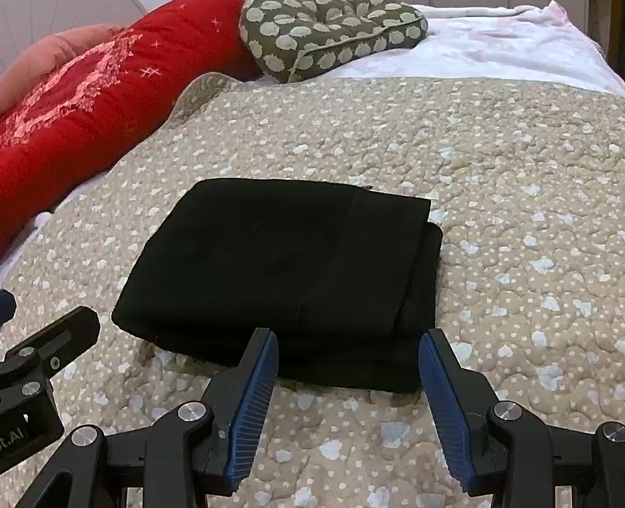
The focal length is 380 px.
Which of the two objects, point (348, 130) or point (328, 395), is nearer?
point (328, 395)

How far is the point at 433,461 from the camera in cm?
17.1

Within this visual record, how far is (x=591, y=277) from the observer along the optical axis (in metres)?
0.22

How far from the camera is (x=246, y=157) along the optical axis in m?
0.45

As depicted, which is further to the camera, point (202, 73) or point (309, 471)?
point (202, 73)

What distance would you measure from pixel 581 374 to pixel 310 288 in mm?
176

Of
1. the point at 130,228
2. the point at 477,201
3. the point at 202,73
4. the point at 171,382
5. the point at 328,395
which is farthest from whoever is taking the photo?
the point at 202,73

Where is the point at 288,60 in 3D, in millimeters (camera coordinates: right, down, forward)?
(-49, -354, 624)

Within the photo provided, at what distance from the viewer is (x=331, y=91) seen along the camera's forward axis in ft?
1.87

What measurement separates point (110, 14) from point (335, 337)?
190.3 cm

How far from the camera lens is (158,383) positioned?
0.24 m

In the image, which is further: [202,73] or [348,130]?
[202,73]

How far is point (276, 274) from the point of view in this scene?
0.24m

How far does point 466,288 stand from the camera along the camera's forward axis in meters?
0.25

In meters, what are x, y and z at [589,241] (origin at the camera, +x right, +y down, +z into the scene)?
(0.224, -0.008, 0.245)

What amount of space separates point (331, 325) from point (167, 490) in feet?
0.48

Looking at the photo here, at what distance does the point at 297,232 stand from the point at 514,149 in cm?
26.5

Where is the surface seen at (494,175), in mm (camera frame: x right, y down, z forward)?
(180, -77, 337)

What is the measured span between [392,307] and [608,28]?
2910mm

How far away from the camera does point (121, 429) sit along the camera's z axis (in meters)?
0.22

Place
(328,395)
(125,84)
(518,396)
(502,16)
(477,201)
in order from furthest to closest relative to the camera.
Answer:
(502,16)
(125,84)
(477,201)
(328,395)
(518,396)

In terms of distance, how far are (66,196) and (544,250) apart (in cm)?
64.8

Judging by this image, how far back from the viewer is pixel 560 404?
0.17 metres
